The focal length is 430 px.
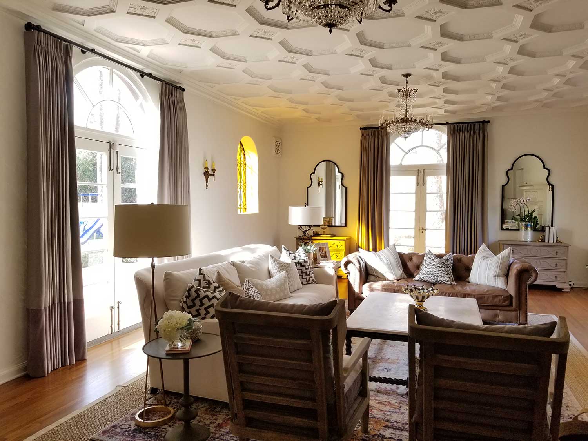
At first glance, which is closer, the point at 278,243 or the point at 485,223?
the point at 485,223

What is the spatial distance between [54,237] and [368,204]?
5.44m

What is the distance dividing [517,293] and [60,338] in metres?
4.50

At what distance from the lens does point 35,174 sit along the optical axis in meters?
3.41

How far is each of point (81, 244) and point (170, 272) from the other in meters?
1.49

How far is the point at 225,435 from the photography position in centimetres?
260

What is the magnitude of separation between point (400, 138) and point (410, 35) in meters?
3.95

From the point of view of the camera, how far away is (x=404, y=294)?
456 cm

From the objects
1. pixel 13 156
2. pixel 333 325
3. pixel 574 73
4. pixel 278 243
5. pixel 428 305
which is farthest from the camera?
pixel 278 243

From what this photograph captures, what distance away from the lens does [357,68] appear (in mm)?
4926

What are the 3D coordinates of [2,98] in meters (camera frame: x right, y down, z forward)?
(-2.21, -0.92, 3.29)

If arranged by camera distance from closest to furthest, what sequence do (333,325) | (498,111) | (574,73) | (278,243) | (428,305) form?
(333,325) → (428,305) → (574,73) → (498,111) → (278,243)

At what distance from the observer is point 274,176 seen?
326 inches

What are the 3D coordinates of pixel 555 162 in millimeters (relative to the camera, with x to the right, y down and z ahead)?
(4287, -946, 7105)

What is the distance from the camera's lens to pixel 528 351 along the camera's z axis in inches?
62.4

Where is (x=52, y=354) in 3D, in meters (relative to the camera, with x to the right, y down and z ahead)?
(-1.97, 1.10, 3.54)

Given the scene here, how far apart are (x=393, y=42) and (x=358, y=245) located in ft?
14.3

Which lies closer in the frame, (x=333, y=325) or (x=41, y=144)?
(x=333, y=325)

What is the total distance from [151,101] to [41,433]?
3516 millimetres

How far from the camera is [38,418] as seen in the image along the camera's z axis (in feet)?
9.12

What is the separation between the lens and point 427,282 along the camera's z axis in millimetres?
5230

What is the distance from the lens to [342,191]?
26.8 ft

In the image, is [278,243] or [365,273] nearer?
[365,273]
